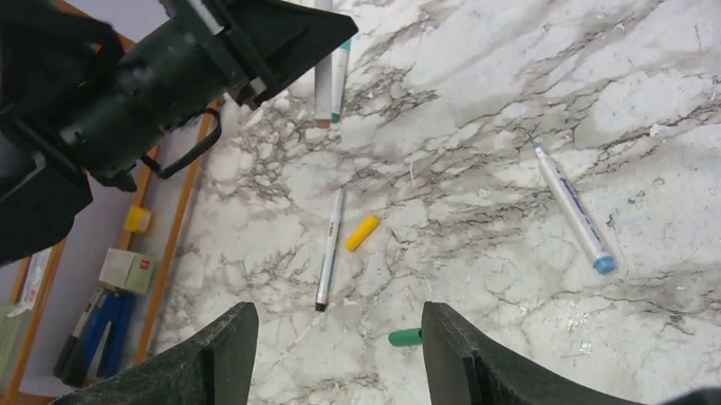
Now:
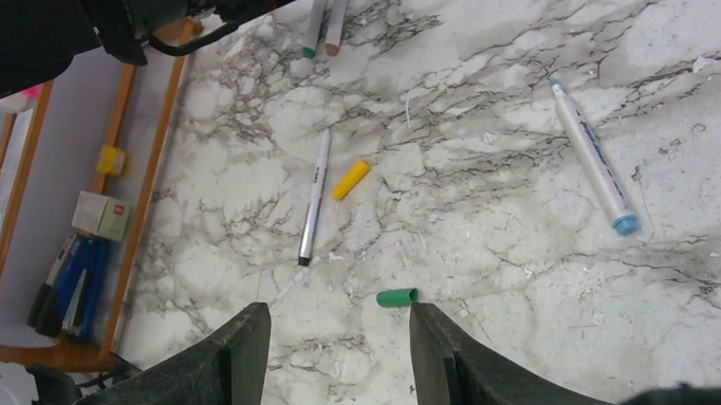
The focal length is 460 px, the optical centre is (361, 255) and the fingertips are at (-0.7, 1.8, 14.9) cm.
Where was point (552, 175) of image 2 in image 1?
[539, 224]
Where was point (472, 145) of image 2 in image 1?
[469, 200]
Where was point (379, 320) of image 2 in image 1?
[391, 359]
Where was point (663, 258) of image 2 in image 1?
[638, 292]
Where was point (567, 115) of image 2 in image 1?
[549, 173]
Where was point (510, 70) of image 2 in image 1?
[499, 135]
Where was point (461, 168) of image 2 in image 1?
[460, 220]
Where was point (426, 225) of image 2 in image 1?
[431, 271]
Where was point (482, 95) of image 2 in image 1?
[476, 157]
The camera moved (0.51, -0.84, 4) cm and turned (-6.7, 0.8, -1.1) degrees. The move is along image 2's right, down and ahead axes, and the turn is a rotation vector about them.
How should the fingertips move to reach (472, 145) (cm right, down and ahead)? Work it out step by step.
In image 1: (469, 200)
Lens distortion: small
With the camera's turn undone = (469, 200) rotated by (6.7, -0.8, 1.1) degrees = (466, 147)
Shift in x = 466 - 472 = -6 px, too small to triangulate
Depth by eye ≈ 32.8 cm
Right of the camera = (x - centre x) × depth / focal length = (472 - 361) × 32.8 / 460 = 7.9 cm
Down from the camera = (y - centre y) × depth / focal length = (145 - 255) × 32.8 / 460 = -7.8 cm
Offset = (right, down, depth) - fingertips = (7.9, -7.8, 32.8) - (-0.7, 1.8, 14.9) = (8.6, -9.6, 17.9) cm
Is that point where the fingertips would close? no
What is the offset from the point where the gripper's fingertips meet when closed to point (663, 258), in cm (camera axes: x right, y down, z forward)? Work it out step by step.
In image 1: (638, 292)
Lens distortion: small
With the camera's turn undone = (638, 292) rotated by (6.7, -0.8, 1.1) degrees = (628, 243)
Shift in x = 628 - 663 = -35 px
Pixels from centre = 628 - 361 = 267 px
Depth = (focal length × move right - pixels from centre × move ahead) / shift = (460 × 0.51 - 267 × 4) / (-35) = (234.6 - 1068) / (-35) = -833.4 / (-35) = 23.8 cm
Right of the camera ≈ 15.8 cm
Down from the camera ≈ 0.1 cm
Offset = (right, down, depth) - fingertips = (15.8, 0.1, 23.8) - (-0.7, 1.8, 14.9) = (16.5, -1.7, 8.9) cm
Is that point where the fingertips would close? no
